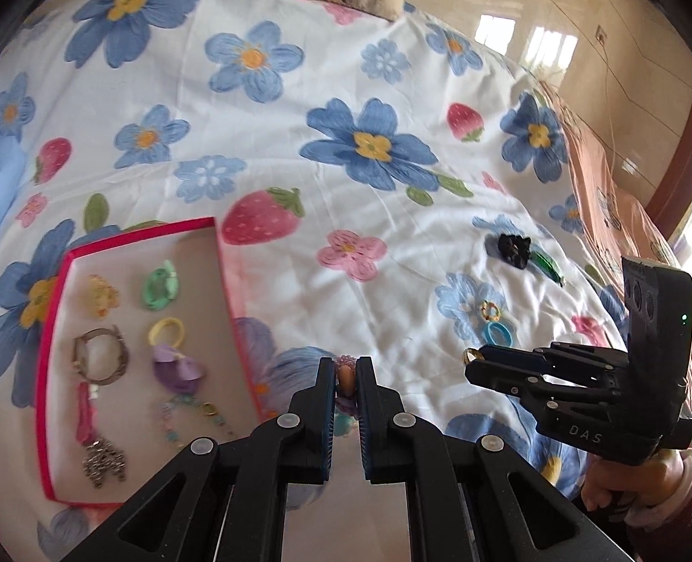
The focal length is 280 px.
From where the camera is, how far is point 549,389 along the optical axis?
126mm

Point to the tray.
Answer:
[51,311]

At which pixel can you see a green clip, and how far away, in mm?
(548, 266), 390 mm

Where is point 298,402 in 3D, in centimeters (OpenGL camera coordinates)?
(-1.6, -4.0, -8.7)

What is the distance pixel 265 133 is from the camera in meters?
0.452

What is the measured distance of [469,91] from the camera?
0.543 metres

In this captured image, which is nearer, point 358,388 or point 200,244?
point 358,388

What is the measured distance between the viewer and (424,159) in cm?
53.9

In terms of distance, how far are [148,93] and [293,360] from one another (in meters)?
0.508

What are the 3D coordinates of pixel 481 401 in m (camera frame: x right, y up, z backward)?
(0.120, -0.105, -0.214)

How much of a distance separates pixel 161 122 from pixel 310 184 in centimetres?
30.7

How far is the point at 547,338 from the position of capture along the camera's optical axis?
11.22 inches

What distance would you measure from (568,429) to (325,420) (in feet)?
0.410

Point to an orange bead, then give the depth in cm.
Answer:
[346, 381], 11.2 cm

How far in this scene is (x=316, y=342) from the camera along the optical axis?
248 mm

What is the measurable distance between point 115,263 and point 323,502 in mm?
329

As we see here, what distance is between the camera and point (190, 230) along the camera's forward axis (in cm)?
30.5

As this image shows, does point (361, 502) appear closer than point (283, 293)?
Yes

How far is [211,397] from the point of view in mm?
194

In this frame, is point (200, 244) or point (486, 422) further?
point (200, 244)
